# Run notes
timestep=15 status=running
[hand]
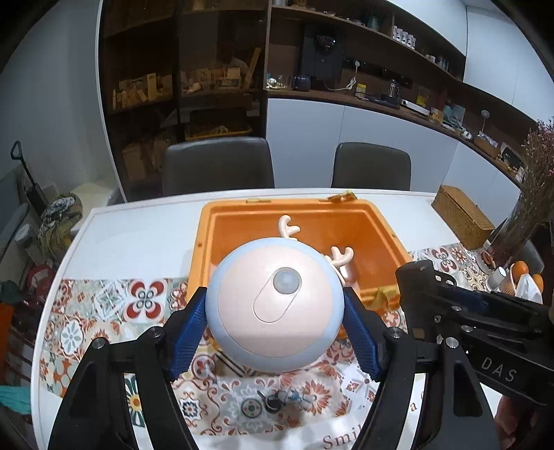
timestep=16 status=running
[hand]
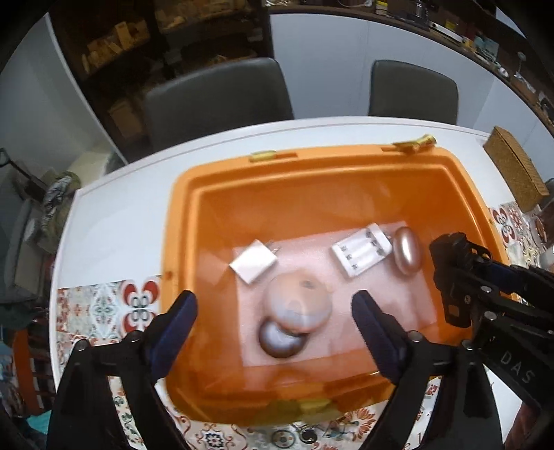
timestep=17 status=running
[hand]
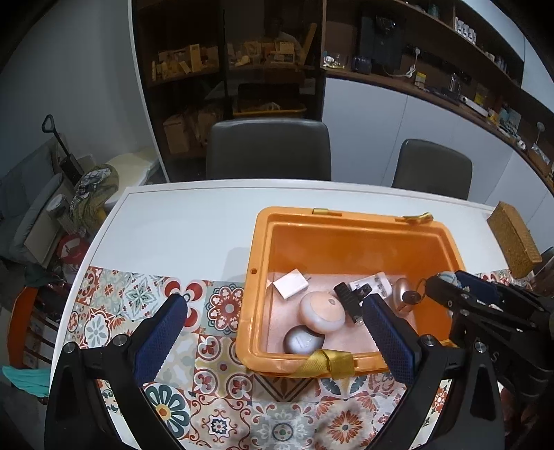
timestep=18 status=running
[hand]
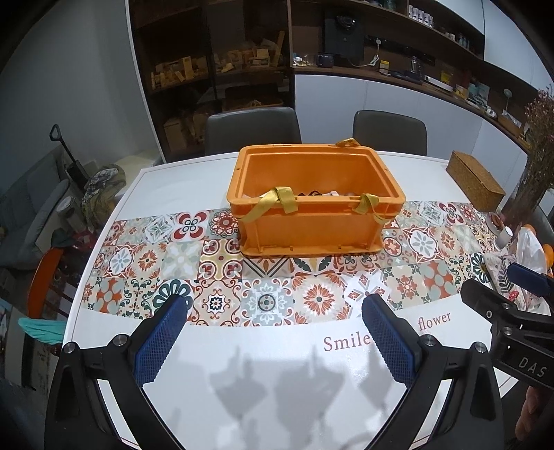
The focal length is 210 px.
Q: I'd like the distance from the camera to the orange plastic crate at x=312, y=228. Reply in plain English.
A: Maybe 36.6 cm.
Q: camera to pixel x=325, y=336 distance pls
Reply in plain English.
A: The depth is 31.6 cm.
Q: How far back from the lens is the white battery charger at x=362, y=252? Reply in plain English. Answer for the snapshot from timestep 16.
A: About 25.6 cm.
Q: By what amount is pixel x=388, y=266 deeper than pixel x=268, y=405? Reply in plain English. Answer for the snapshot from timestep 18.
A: Roughly 14.3 cm.
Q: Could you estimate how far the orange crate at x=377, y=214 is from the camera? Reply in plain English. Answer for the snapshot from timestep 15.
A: Looks like 33.5 cm.
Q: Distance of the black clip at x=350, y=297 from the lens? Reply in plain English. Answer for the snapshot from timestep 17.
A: 30.0 cm from the camera.
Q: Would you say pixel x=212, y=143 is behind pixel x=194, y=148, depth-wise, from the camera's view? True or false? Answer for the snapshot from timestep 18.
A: false
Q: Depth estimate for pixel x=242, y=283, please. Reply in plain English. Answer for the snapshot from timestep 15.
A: The camera is 9.3 cm from pixel x=242, y=283.
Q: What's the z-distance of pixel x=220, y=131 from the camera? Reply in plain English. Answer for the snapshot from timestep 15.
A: I'd estimate 103.6 cm.
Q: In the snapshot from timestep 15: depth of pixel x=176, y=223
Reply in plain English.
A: I'd say 50.6 cm.
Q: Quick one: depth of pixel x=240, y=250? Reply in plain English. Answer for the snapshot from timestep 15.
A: 10.6 cm from the camera.
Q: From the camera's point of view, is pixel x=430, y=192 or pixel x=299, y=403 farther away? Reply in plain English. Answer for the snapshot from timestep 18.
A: My answer is pixel x=430, y=192.
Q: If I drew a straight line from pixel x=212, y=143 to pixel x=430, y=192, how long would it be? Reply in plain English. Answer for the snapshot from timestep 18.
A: It comes to 82.0 cm.
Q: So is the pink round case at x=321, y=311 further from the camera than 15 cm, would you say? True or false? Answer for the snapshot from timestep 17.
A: true
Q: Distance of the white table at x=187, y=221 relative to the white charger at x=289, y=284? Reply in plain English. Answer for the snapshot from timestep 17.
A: I get 28.2 cm.
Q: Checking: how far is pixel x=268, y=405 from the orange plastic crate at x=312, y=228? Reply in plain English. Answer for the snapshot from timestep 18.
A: I get 30.4 cm.
